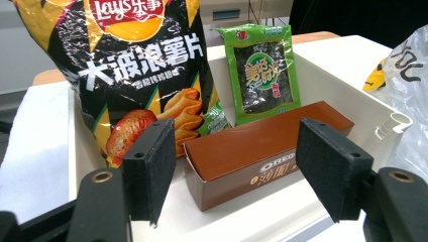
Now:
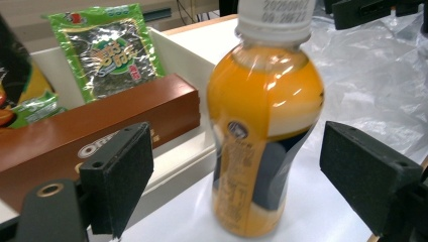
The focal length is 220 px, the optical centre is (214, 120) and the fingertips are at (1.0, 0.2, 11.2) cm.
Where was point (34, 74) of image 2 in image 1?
[214, 84]
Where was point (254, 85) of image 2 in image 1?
out of view
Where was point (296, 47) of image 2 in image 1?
out of view
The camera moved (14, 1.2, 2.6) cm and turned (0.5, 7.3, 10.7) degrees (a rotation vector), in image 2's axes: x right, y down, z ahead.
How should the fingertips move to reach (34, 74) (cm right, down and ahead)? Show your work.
Same point in image 1: (214, 84)
Lens distortion: small
Corrected for the turn = (214, 84) rotated by (-0.5, -7.3, -10.7) degrees = (179, 89)
Parallax in x = 179 - 34 = 145 px
Pixels from centre = 179 - 214 = -35 px
Depth = (focal length * move right - pixels from centre * move ahead) / parallax = (220 * 14 - (-35) * 2.6) / 145 = (3080 - (-91)) / 145 = 3171 / 145 = 21.9 cm
Right of the camera ≈ -18.1 cm
Down from the camera ≈ -4.7 cm
From the fingertips = (right, down, depth) - fingertips = (-18.1, -4.7, 21.9) - (1.0, 0.2, 11.2) = (-19.1, -4.9, 10.7) cm
Between the fingers? no
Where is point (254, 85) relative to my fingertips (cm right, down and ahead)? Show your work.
Same point in image 1: out of view, so can't triangulate
Depth by eye ≈ 9.3 cm
Right of the camera = (x - centre x) * depth / focal length = (254 - 214) * 9.3 / 220 = 1.7 cm
Down from the camera = (y - centre y) * depth / focal length = (85 - 120) * 9.3 / 220 = -1.5 cm
From the fingertips = (right, down, depth) - fingertips = (1.7, -1.5, 9.3) - (1.0, 0.2, 11.2) = (0.7, -1.7, -1.9) cm
Between the fingers? no
